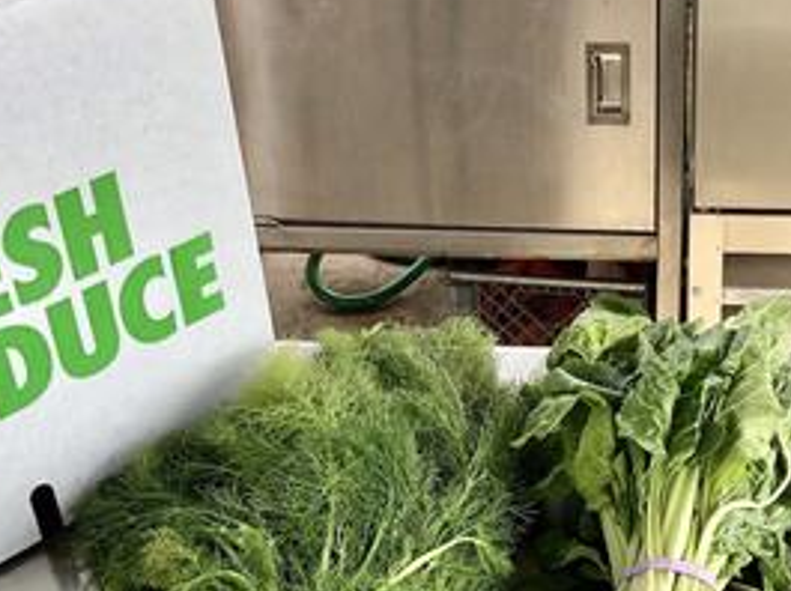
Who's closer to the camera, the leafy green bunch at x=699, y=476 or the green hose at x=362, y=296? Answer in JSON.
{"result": "leafy green bunch"}
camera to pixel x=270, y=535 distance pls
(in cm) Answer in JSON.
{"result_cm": 120.7}
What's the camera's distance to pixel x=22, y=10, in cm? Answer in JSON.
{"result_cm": 117.7}
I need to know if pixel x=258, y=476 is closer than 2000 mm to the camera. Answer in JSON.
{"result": true}
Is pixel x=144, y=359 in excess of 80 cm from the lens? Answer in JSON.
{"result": true}
